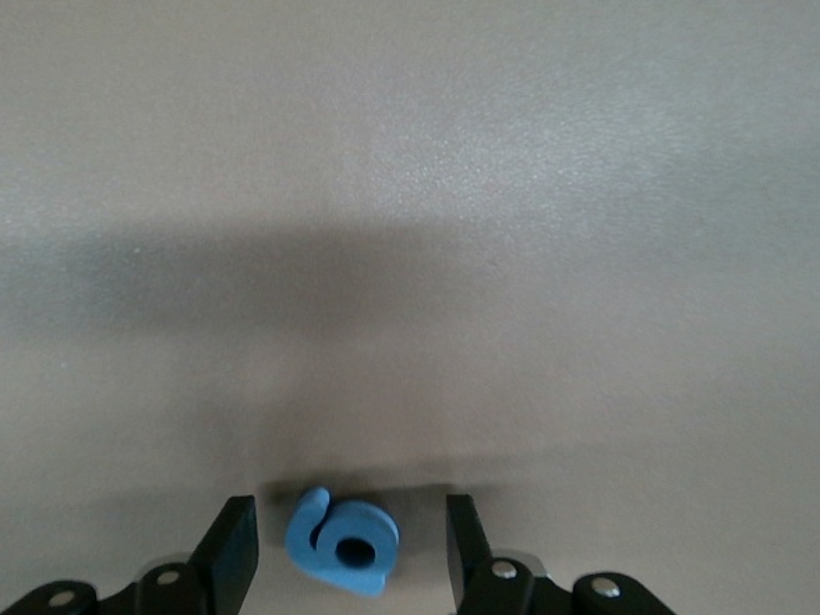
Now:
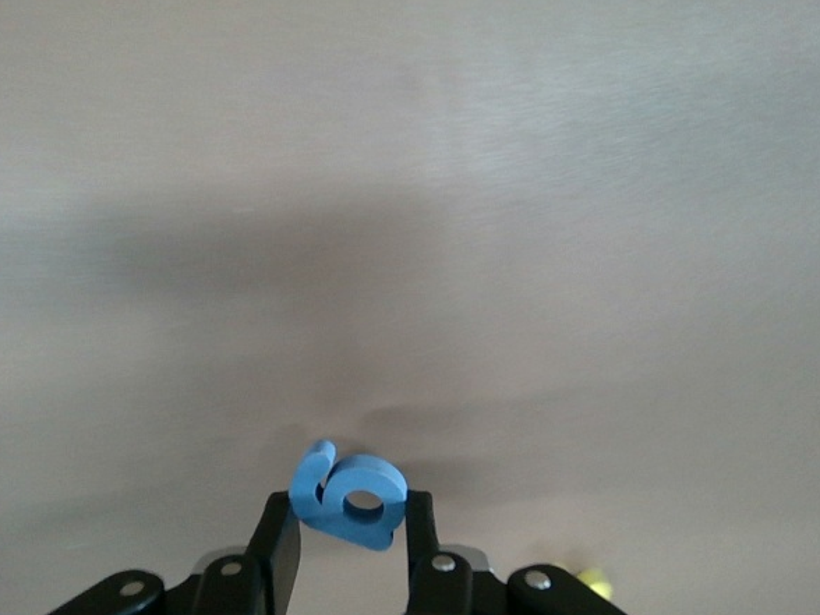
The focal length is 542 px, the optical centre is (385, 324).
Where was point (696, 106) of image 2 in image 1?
[625, 176]
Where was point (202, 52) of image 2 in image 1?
[106, 84]
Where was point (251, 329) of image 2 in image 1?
[142, 375]
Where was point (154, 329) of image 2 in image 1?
[39, 367]
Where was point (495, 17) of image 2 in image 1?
[413, 69]
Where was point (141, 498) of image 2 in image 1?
[14, 547]
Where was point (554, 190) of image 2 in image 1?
[470, 252]
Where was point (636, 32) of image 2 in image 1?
[562, 95]
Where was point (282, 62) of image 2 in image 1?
[188, 99]
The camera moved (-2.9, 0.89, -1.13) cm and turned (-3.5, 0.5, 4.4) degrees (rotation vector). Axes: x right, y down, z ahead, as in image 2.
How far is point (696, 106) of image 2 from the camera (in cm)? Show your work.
Same point in image 1: (625, 176)
Lens distortion: small
Corrected for the turn = (625, 176) rotated by (3.5, -0.5, -4.4) degrees = (611, 122)
Disparity in x = 611 - 696 = -85 px
Pixels from centre = 611 - 385 = 226 px
Depth = (focal length * move right - pixels from centre * move ahead) / disparity = (542 * (-2.9) - 226 * (-1.13)) / (-85) = (-1571.8 - (-255.38)) / (-85) = -1316.42 / (-85) = 15.5 cm
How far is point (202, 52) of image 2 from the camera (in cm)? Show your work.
Same point in image 1: (106, 84)
Lens distortion: small
Corrected for the turn = (106, 84) rotated by (3.5, -0.5, -4.4) degrees = (72, 65)
Disparity in x = 72 - 202 = -130 px
Pixels from centre = 72 - 385 = -313 px
Depth = (focal length * move right - pixels from centre * move ahead) / disparity = (542 * (-2.9) - (-313) * (-1.13)) / (-130) = (-1571.8 - 353.69) / (-130) = -1925.49 / (-130) = 14.8 cm
